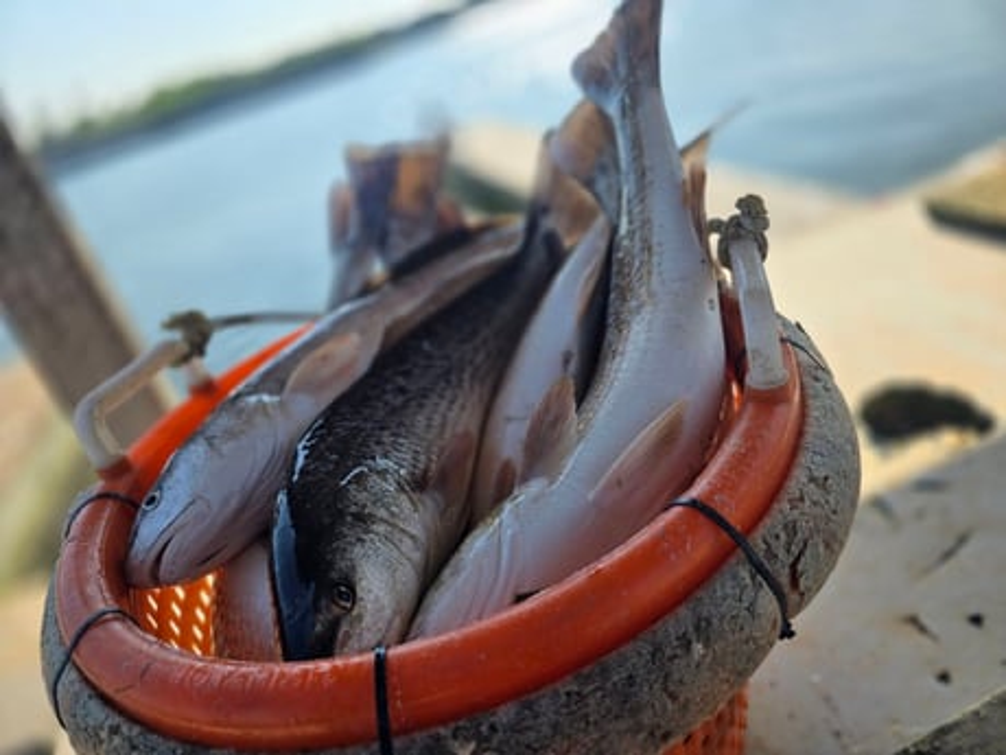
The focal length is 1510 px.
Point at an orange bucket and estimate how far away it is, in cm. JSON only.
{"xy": [490, 670], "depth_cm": 70.0}
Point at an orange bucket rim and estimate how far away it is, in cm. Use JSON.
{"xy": [410, 664], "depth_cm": 70.4}
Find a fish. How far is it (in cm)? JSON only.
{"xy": [394, 469], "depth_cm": 93.5}
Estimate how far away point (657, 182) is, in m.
0.959
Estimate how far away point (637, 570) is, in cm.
71.8
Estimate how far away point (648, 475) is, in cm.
81.7
